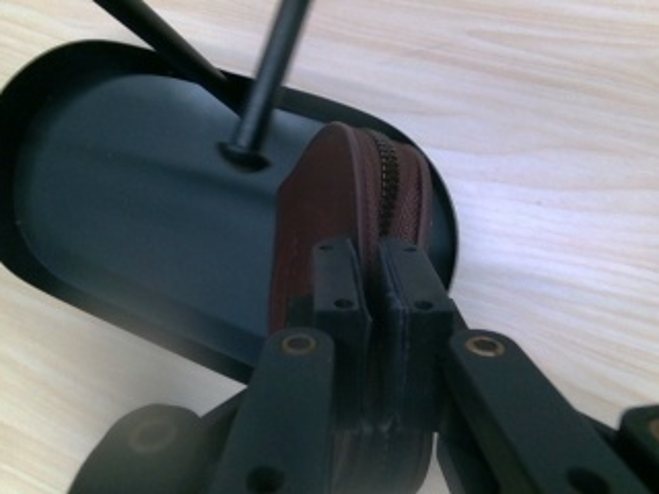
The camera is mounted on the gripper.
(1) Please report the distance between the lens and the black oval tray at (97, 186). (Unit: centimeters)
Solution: Around 28.7 centimeters.
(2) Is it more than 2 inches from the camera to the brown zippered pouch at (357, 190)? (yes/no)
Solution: yes
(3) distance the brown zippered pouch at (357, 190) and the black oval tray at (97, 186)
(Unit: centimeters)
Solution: They're about 23.0 centimeters apart.
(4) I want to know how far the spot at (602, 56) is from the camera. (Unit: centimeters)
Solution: Around 23.6 centimeters.
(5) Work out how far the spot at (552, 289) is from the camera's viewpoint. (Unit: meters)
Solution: The spot at (552, 289) sits about 0.231 meters away.
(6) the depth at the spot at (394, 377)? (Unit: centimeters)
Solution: I'd say 8.1 centimeters.
